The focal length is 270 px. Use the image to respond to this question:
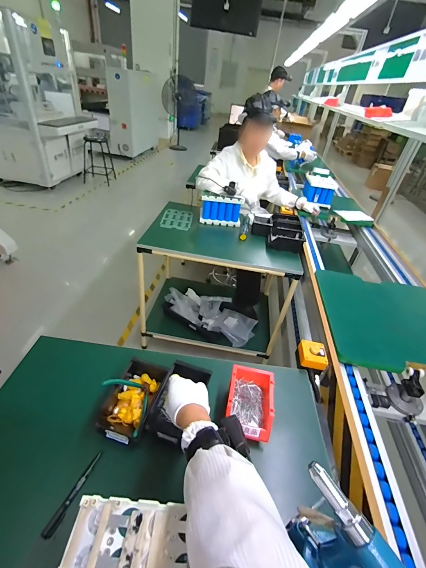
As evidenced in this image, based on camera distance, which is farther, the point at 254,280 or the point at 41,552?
the point at 254,280

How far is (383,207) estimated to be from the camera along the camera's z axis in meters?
2.044

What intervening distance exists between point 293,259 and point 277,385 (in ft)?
2.597

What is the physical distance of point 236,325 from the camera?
5.910ft

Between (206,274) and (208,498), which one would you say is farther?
(206,274)

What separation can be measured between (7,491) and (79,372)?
28.7 cm

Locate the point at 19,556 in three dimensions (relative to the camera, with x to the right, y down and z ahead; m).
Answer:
(-0.354, 0.499, 0.493)

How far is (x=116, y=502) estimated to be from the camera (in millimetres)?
400

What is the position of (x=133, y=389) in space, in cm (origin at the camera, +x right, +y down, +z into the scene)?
(-20.1, 26.6, 68.3)

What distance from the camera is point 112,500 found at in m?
0.401

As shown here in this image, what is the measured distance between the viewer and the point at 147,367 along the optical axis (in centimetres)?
73.9

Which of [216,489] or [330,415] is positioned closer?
[216,489]

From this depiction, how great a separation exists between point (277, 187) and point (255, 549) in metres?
2.141

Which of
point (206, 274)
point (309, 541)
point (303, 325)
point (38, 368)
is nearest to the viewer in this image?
point (309, 541)

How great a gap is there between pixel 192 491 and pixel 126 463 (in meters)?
0.276

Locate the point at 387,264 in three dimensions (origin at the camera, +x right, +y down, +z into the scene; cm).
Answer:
(98.5, -11.0, 152.3)

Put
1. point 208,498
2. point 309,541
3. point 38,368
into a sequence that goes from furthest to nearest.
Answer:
point 38,368, point 309,541, point 208,498

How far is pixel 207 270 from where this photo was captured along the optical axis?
2674 mm

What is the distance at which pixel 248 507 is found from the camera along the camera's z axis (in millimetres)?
331

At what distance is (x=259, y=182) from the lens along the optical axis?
1.933 meters

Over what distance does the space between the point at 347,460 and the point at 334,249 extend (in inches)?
74.72

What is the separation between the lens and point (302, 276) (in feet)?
4.507

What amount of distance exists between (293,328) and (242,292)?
1.752ft
